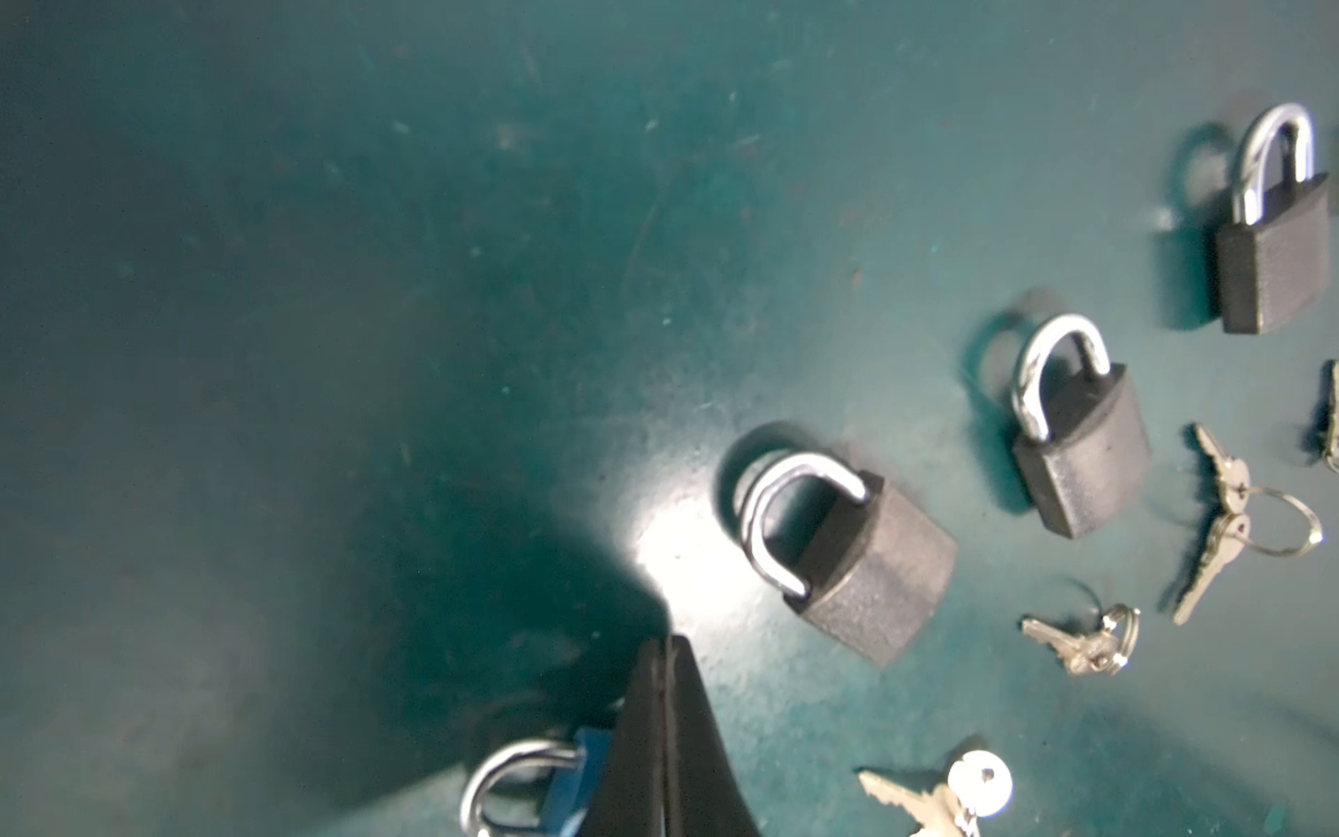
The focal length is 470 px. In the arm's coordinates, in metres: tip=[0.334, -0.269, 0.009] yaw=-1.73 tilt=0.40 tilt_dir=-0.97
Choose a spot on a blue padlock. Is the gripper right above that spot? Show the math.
Blue padlock: at (572, 782)
Where the gripper would land: (649, 654)
Offset right in the picture: about -0.017 m
Offset up in the picture: about -0.018 m
Picture right, in the arm's axes = (cos(yaw), sin(yaw)) = (cos(-1.73), sin(-1.73)) = (-0.159, -0.987)
Picture up, in the arm's axes = (-sin(yaw), cos(yaw)) = (0.987, -0.159)
Move = offset right * picture right + offset up * picture up = -0.017 * (-0.159, -0.987) + (-0.018) * (0.987, -0.159) = (-0.015, 0.020) m
Goal = tip + move = (0.334, -0.269) + (-0.015, 0.020) = (0.319, -0.249) m
Length of the move = sqrt((-0.015)^2 + 0.020^2) = 0.025 m
Lined up (within 0.02 m)? 0.025 >= 0.02, so no
